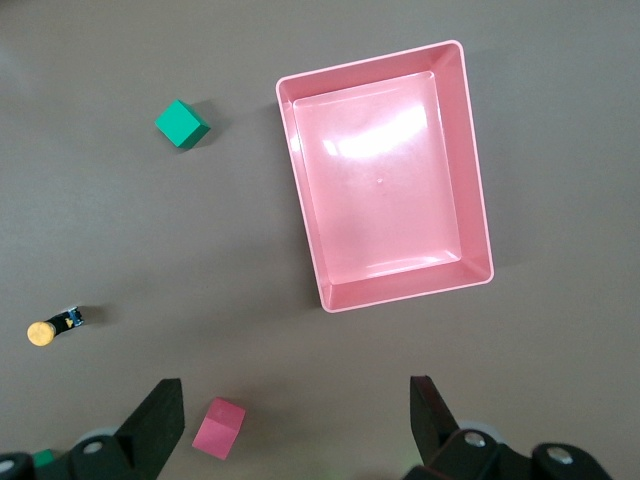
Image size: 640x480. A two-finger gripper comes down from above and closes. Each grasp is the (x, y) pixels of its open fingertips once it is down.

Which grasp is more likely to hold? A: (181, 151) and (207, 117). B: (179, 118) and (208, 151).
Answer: A

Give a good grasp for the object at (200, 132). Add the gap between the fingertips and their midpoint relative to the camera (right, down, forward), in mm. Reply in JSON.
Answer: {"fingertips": [[176, 153], [190, 97]], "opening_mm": 86, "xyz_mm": [-210, -174, 582]}

